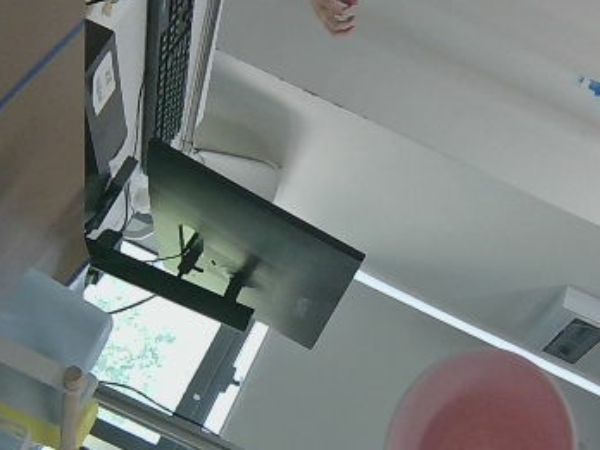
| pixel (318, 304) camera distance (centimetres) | 122.2 |
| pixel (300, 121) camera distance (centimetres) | 252.7 |
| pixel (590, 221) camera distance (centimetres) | 236.8 |
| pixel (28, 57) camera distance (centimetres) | 71.0 |
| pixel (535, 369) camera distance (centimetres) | 32.3 |
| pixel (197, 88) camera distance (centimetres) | 165.7 |
